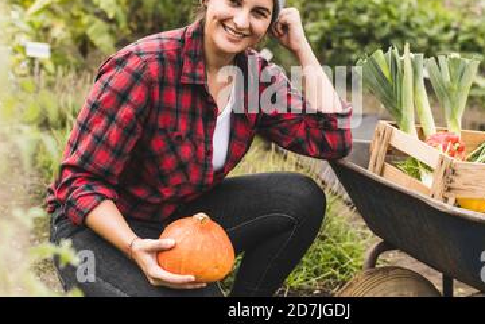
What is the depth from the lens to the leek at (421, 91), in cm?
282.8
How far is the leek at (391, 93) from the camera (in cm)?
277.5
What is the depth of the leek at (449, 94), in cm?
278.1
